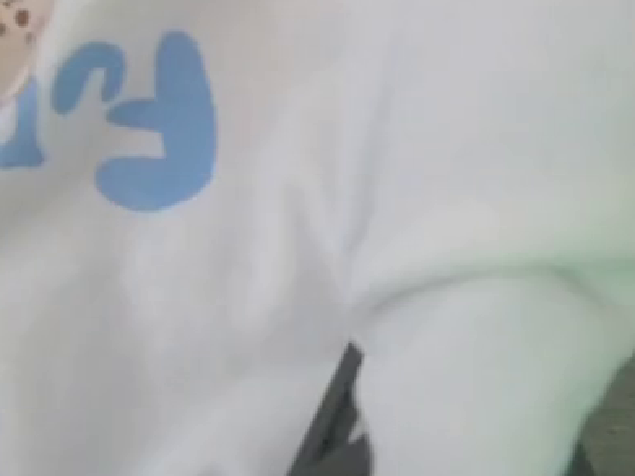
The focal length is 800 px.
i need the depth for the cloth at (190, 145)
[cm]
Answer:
12.8
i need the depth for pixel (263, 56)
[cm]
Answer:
12.6
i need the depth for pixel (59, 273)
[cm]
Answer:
12.9
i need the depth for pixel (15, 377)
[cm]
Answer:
12.4
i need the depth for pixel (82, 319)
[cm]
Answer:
12.7
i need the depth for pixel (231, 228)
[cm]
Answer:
12.5
